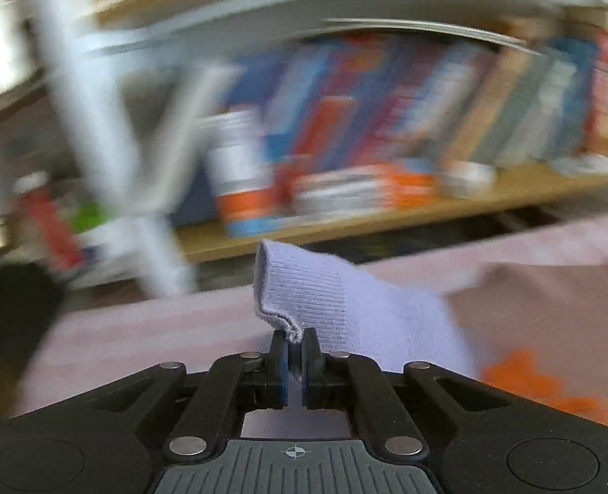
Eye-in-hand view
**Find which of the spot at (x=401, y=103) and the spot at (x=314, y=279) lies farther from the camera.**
the spot at (x=401, y=103)

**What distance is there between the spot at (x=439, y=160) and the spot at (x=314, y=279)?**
approx. 34.3 centimetres

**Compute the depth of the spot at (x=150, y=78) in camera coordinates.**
approx. 50.4 centimetres

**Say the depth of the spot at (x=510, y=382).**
approx. 23.3 centimetres

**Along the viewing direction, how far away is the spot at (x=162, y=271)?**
approx. 41.5 centimetres

